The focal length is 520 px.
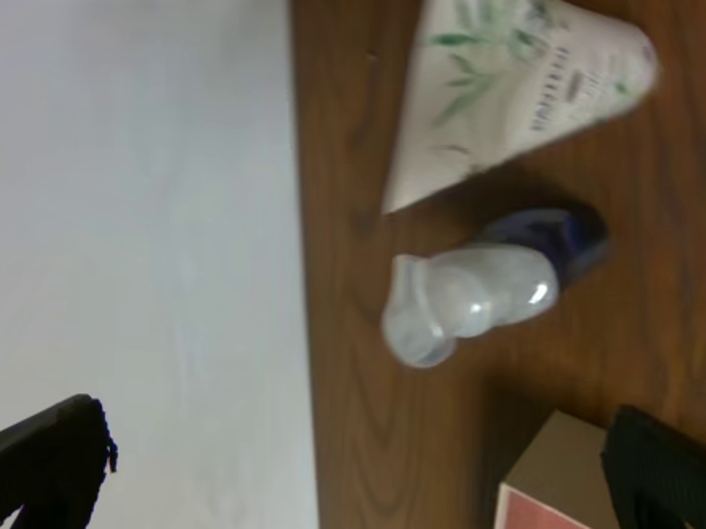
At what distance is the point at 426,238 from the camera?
425 millimetres

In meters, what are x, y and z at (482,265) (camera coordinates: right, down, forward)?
(0.067, 0.000, 0.268)

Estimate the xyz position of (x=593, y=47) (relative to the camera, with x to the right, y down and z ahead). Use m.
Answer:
(0.094, -0.085, 0.199)

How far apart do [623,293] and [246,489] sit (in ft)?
1.398

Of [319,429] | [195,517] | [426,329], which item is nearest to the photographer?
[426,329]

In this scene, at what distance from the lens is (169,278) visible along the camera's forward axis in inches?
16.60

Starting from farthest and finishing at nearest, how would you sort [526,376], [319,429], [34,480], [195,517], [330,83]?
[319,429] > [195,517] > [330,83] > [526,376] > [34,480]

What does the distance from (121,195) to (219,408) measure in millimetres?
227

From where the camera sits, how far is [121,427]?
417 millimetres

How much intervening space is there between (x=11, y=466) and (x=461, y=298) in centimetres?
21.3

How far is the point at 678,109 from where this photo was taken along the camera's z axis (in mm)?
282

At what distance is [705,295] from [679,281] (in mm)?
15

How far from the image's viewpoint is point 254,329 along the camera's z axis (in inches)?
20.00

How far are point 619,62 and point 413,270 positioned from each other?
4.99 inches

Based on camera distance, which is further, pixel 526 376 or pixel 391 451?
pixel 391 451

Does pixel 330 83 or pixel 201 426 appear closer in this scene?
pixel 330 83

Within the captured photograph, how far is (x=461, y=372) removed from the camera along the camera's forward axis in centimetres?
44.5

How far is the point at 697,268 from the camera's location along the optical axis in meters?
0.301

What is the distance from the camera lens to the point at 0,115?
0.306m

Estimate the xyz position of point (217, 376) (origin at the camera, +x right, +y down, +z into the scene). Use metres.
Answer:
(-0.127, 0.105, 0.484)

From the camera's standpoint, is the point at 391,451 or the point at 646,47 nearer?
the point at 646,47

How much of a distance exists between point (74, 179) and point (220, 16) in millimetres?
171

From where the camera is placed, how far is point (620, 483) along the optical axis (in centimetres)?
9.0
